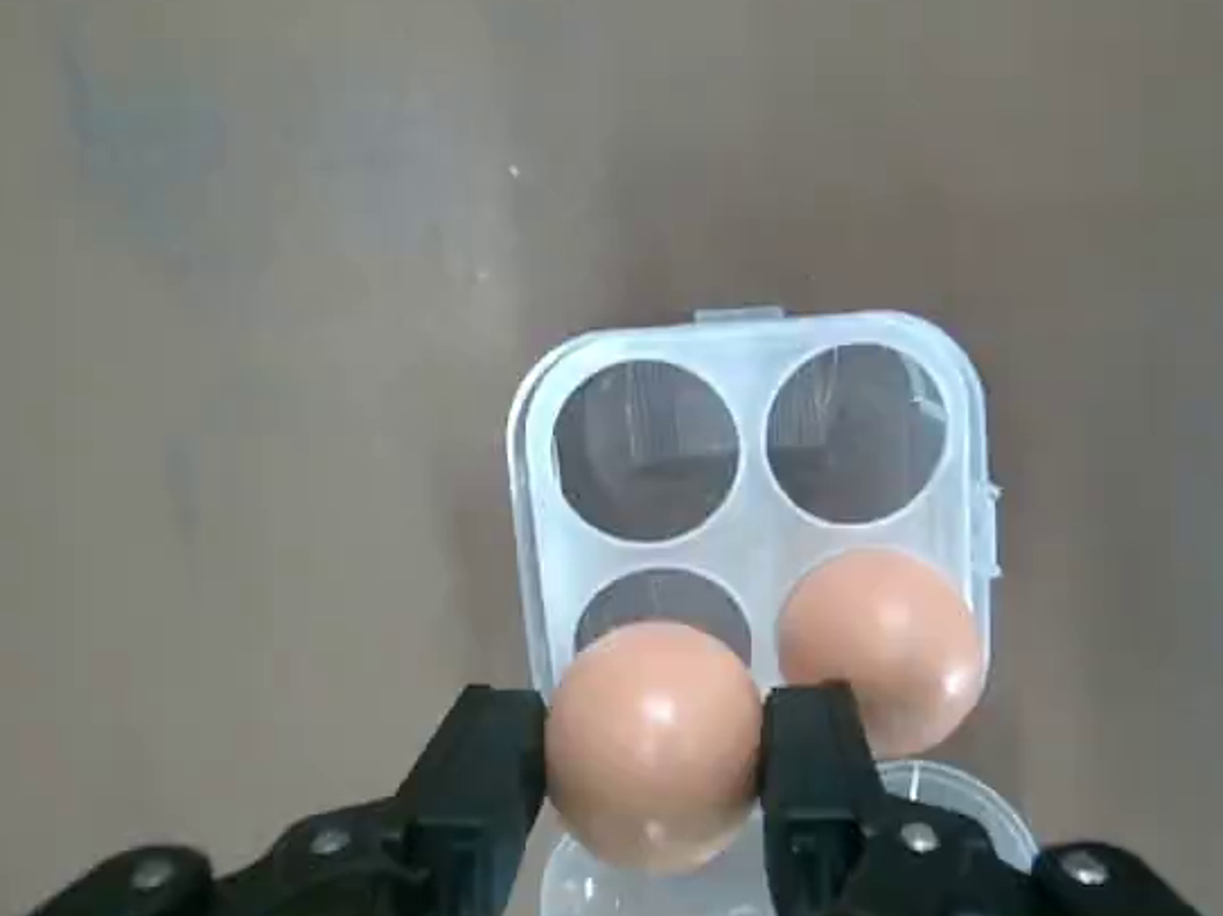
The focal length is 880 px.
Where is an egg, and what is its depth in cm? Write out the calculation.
Pixel: (653, 727)
Edge pixels: (640, 867), (663, 624)
Size in pixels = sqrt((663 - 640)^2 + (867 - 624)^2) = 244 px
Actual size ≈ 3.4 cm
Depth = focal length * actual size / size in pixels = 880 * 3.4 / 244 = 12.3 cm
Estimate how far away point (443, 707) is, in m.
0.221
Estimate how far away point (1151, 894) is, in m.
0.086
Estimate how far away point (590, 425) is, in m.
0.209
